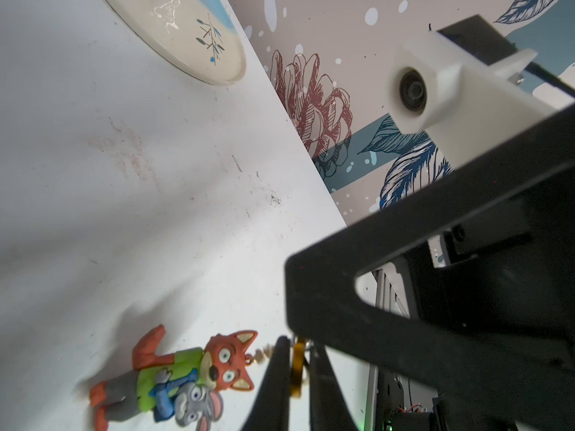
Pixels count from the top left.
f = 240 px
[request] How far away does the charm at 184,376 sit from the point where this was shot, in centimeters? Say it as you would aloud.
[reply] Thirteen centimetres
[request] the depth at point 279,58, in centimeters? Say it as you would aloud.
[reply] Fifty-one centimetres
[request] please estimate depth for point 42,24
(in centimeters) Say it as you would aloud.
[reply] Seventeen centimetres
